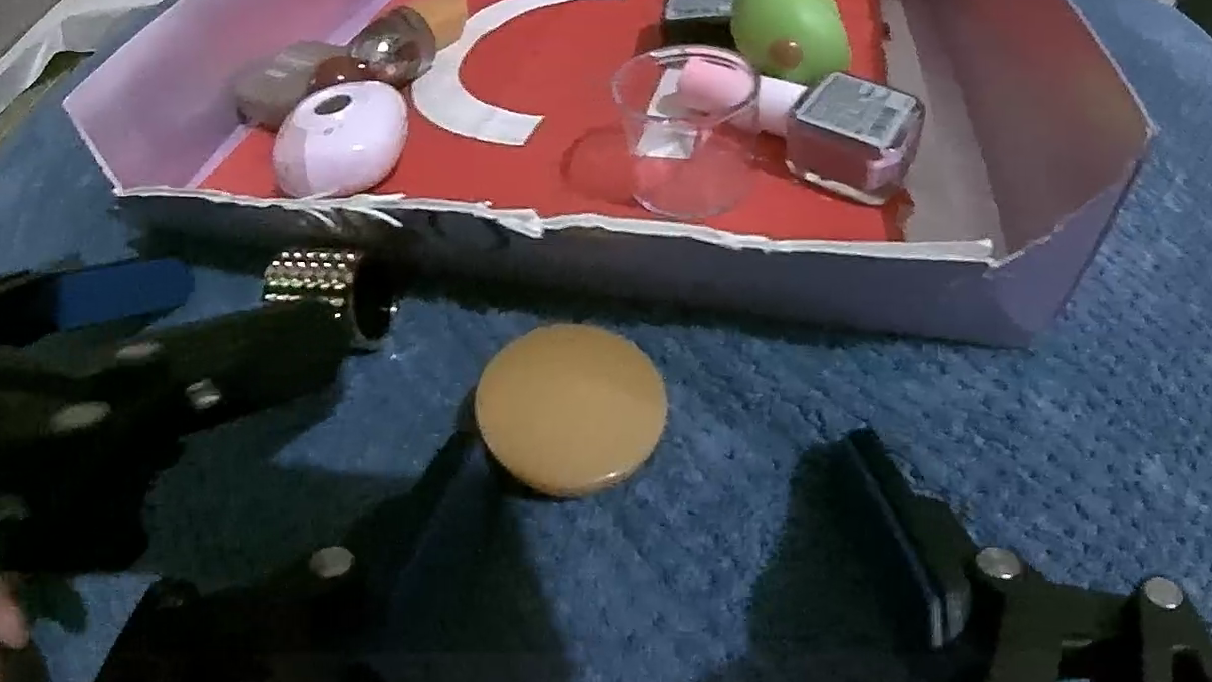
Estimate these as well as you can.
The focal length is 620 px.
Question: I want the one farther from the camera, the green toy at pixel x=789, y=28 or the tray at pixel x=762, y=269.
Answer: Of the green toy at pixel x=789, y=28 and the tray at pixel x=762, y=269, the one farther from the camera is the green toy.

Question: Quick one: is the orange round disc at pixel x=571, y=394 under 2 cm wide? Return a boolean.
Answer: false

Question: What's the depth of the cylinder at pixel x=312, y=277 in this frame?
Answer: The camera's distance to the cylinder at pixel x=312, y=277 comes out to 13 cm.

